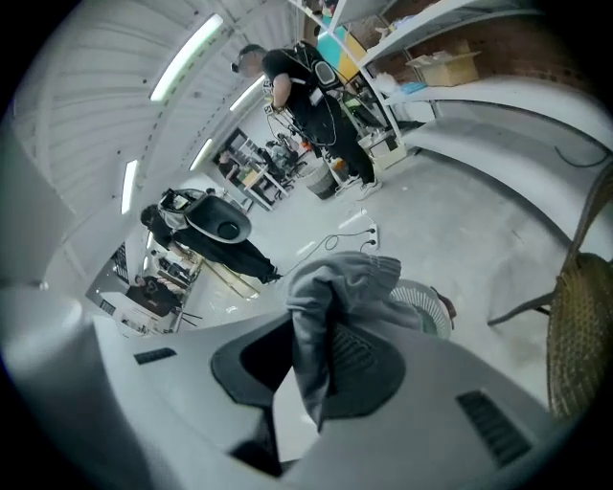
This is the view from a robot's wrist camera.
- Distance of pixel (213, 322) relative to pixel (279, 247), in inches?
= 63.7
- Work out how far the basket near (426, 307) is from the camera's viewpoint. Use inches.
= 15.5
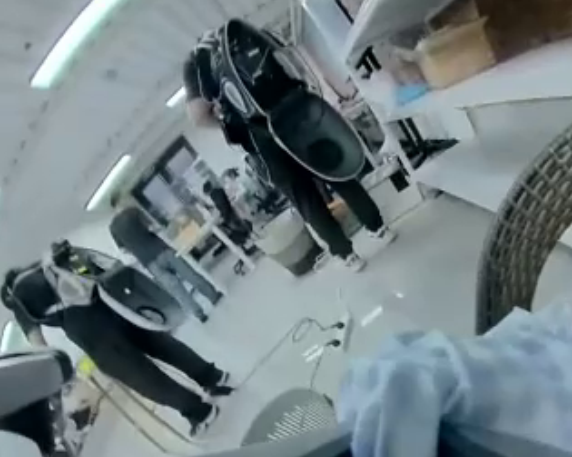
- Distance of pixel (424, 158) relative to pixel (409, 198), in inches?
= 28.8
- Work out how far pixel (442, 124) is from the camera's viewpoint. Use inches.
= 85.5
